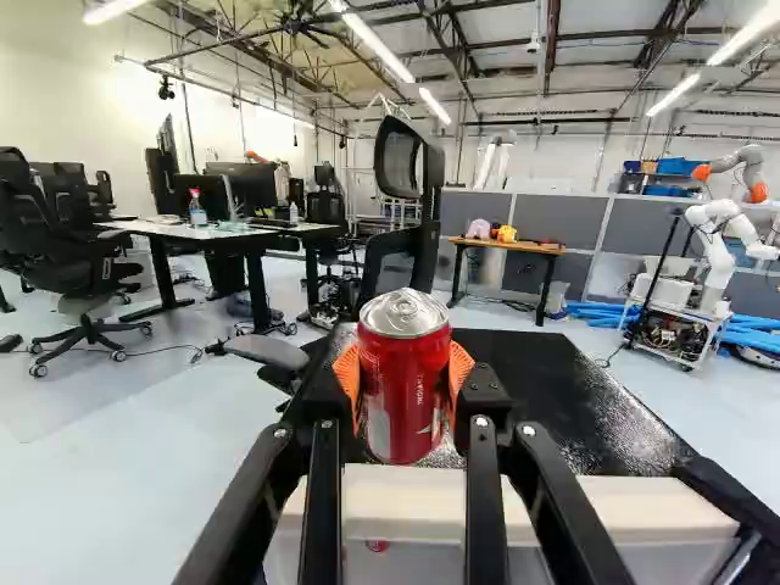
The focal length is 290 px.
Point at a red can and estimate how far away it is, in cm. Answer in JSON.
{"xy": [405, 329], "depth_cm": 15.5}
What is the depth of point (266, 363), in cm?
76.4
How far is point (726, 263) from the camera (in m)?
1.93
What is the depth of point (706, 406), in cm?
170.6
